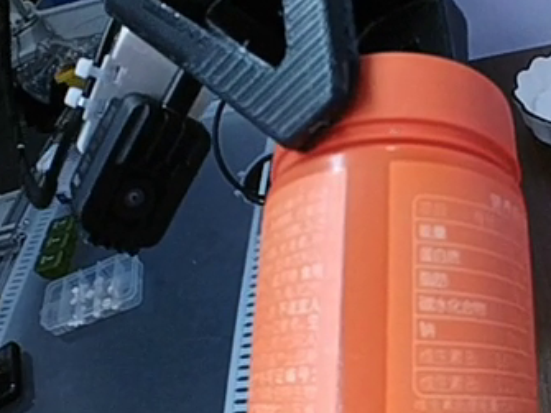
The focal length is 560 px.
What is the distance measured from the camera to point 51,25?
0.936 metres

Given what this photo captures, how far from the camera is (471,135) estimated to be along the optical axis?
0.090 m

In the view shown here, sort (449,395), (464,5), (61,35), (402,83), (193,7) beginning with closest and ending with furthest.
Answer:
(449,395)
(402,83)
(193,7)
(464,5)
(61,35)

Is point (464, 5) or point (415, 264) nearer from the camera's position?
point (415, 264)

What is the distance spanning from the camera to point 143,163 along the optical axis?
0.592 ft

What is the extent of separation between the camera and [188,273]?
58.1cm

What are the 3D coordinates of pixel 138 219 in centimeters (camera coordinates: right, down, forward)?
(-4.7, 0.5, 19.0)

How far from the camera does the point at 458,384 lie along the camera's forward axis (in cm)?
7.2

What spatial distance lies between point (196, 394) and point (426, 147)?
43.5 centimetres

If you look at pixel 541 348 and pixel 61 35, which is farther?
pixel 61 35

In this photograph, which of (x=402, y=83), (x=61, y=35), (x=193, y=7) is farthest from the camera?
(x=61, y=35)

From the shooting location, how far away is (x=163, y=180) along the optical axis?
189 mm

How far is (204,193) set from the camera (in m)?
0.666

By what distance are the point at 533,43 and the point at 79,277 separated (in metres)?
0.661

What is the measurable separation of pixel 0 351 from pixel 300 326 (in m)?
0.626

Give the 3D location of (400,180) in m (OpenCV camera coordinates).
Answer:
(0.019, -0.004, 0.085)

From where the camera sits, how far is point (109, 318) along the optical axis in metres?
0.582

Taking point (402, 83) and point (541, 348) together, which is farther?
point (541, 348)

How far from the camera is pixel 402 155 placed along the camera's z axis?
8.7cm

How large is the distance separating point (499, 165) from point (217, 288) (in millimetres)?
477

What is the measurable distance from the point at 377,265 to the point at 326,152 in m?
0.022

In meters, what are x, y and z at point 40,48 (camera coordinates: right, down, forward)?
(-0.581, -0.367, 1.242)

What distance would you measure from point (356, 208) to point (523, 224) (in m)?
0.034
